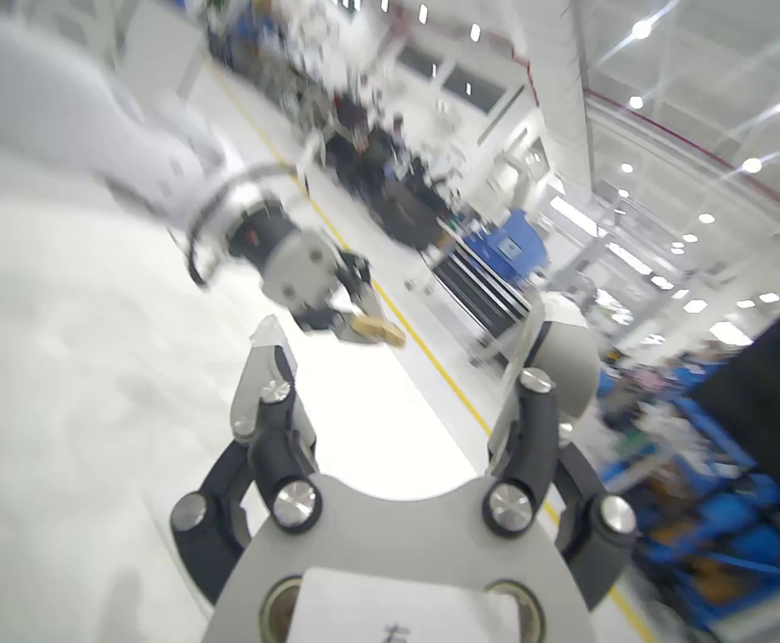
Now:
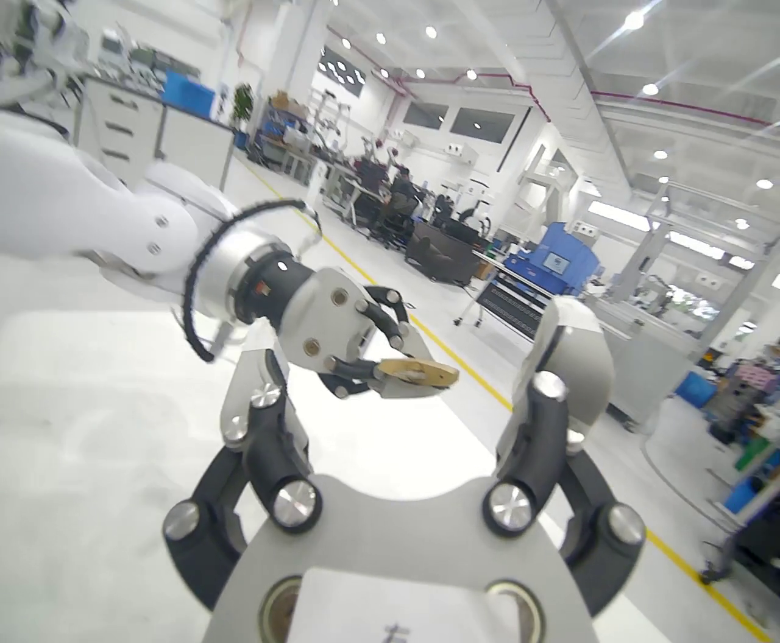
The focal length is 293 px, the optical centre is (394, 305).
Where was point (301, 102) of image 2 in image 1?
[286, 10]
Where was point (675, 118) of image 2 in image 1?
[648, 136]
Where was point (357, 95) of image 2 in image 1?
[349, 20]
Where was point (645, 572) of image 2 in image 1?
hidden
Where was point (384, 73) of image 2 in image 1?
[384, 3]
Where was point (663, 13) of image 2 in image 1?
[668, 29]
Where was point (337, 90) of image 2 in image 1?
[328, 9]
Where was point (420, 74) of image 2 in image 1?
[423, 13]
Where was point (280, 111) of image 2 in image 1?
[259, 16]
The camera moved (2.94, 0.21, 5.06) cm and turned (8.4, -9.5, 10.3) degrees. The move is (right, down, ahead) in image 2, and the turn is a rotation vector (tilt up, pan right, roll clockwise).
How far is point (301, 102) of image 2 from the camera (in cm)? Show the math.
Same point in image 1: (286, 10)
Lens distortion: too large to triangulate
Depth by eye ≈ 510.6 cm
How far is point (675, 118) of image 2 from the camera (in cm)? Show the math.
Same point in image 1: (648, 136)
Lens distortion: too large to triangulate
Depth by eye ≈ 373.6 cm
